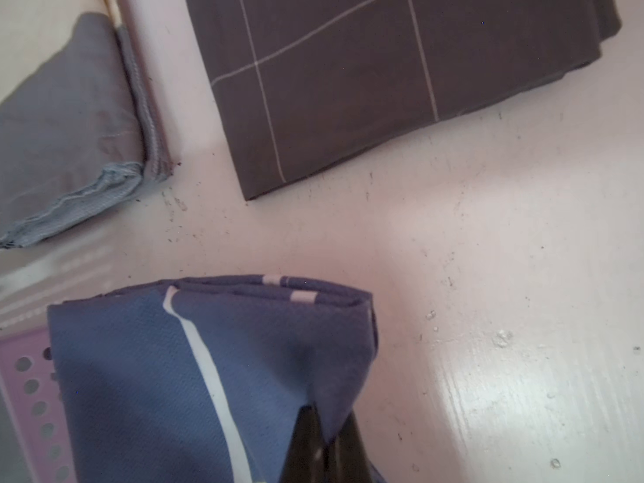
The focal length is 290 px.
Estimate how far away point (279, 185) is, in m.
0.177
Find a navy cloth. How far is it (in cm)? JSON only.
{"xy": [151, 397], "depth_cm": 14.2}
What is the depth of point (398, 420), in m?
0.186
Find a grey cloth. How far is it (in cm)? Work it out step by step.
Location: (61, 154)
Edge pixels: (30, 76), (90, 216)
Apparent span = √((90 − 30)² + (216 − 76)²) = 152 px
Real span ≈ 11.3 cm
Distance = focal length × real span ÷ apparent span = 290 × 11.3 ÷ 152 = 21.6 cm
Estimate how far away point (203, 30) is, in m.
0.183
